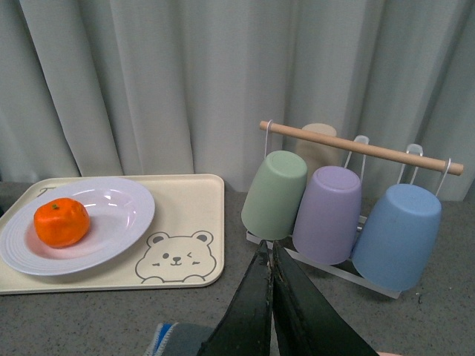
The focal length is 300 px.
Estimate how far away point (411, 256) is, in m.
0.306
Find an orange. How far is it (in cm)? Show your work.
Position in the image: (61, 221)
Opposite edges: (52, 201), (71, 245)
Apparent span = √((71 - 52)² + (245 - 201)²) = 48 px
True span ≈ 7.4 cm
Depth = focal length · true span / apparent span = 300 · 7.4 / 48 = 46.2 cm
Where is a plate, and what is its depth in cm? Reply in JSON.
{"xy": [119, 223], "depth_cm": 49.9}
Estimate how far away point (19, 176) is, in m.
0.625
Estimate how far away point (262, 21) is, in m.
0.426
